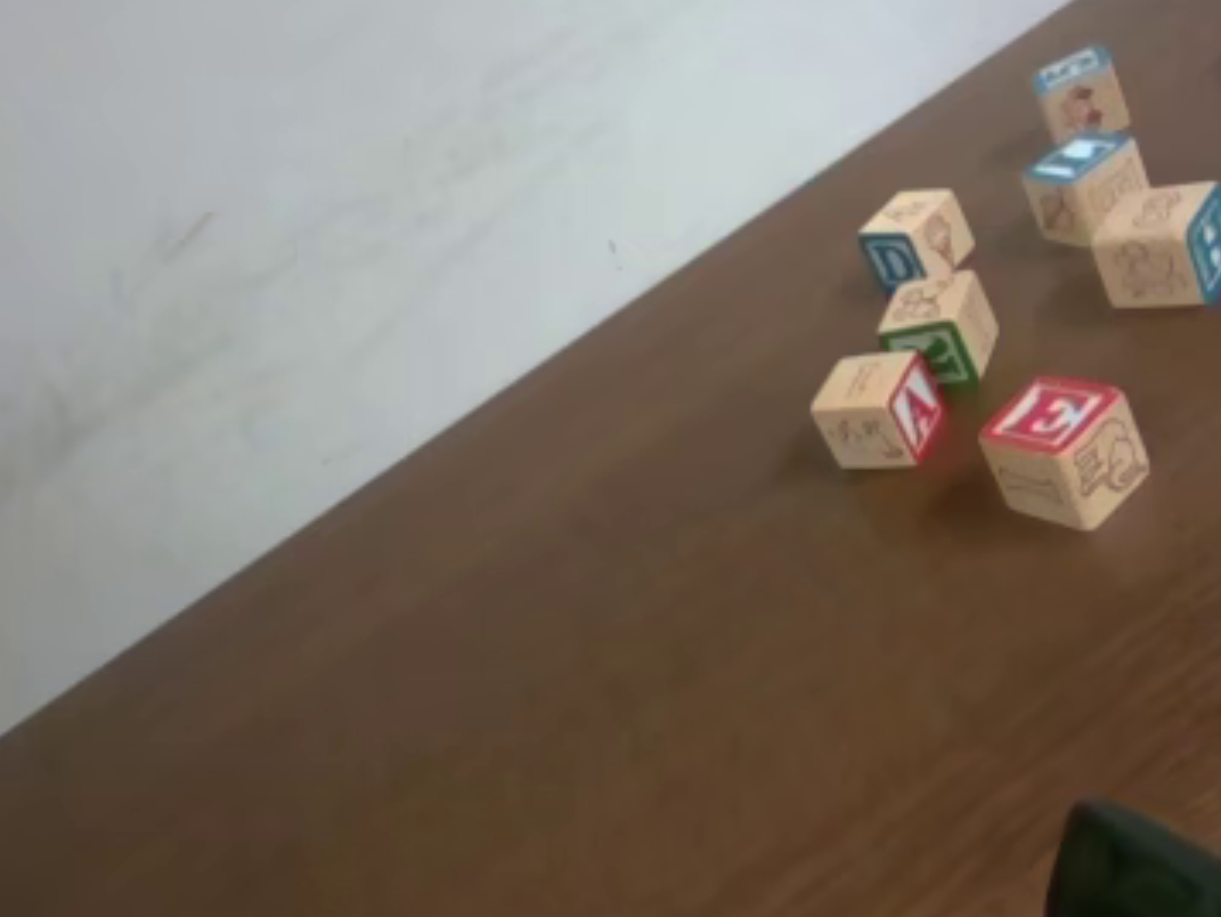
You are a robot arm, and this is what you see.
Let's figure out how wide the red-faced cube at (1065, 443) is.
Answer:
4.5 cm.
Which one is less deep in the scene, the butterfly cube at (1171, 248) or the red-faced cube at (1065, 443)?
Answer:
The red-faced cube.
